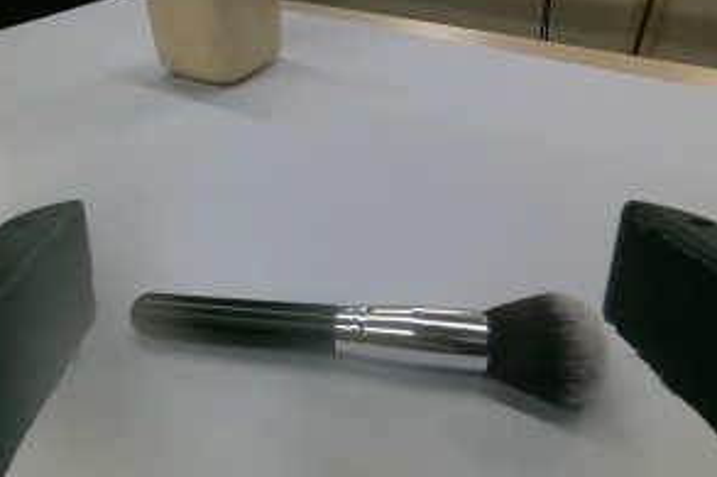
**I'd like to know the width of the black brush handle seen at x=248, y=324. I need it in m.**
Approximately 0.016 metres

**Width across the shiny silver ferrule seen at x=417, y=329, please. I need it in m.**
Approximately 0.013 metres

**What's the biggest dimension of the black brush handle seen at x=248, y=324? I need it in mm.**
Approximately 77 millimetres

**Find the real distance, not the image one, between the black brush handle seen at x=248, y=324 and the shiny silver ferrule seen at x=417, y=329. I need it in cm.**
Approximately 5.9 centimetres

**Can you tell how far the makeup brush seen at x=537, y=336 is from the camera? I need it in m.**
Approximately 0.166 metres

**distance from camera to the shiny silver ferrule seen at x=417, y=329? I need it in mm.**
Approximately 180 millimetres

